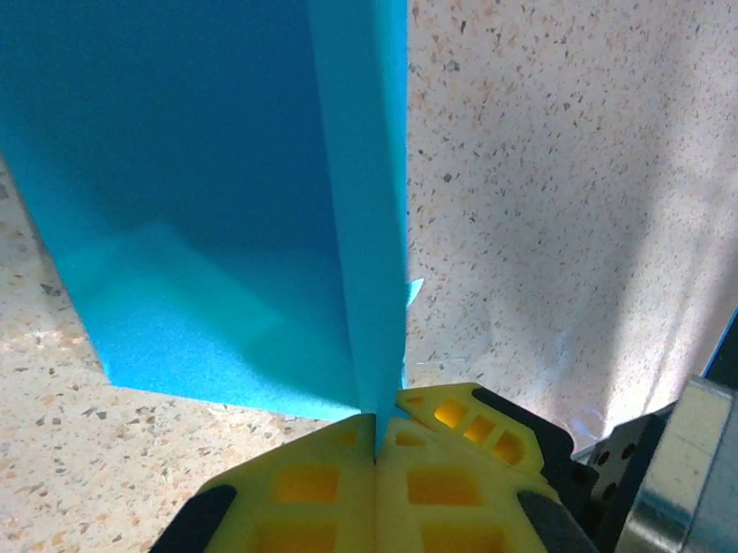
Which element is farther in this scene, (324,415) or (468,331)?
(468,331)

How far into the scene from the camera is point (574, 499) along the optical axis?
0.144 m

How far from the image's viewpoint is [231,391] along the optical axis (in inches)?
5.34

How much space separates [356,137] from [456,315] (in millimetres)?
99

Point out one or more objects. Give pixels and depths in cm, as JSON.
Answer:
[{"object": "paper", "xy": [219, 196], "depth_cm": 10.8}]

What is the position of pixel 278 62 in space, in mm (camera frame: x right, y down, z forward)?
(-21, -49, 102)

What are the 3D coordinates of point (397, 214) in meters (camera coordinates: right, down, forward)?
(0.009, -0.020, 0.149)

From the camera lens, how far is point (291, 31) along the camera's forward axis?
0.102m

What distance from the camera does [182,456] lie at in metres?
0.138

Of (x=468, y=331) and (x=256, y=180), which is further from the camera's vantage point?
(x=468, y=331)

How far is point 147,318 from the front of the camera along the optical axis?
112mm

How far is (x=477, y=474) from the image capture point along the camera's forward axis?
6.7cm

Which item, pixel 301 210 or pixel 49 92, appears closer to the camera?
pixel 49 92

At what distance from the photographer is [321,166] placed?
4.76 inches

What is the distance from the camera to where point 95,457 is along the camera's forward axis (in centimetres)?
12.1

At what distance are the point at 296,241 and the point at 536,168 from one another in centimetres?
11.9

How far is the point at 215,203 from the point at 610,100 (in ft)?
0.624

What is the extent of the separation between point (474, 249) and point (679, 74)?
0.164m
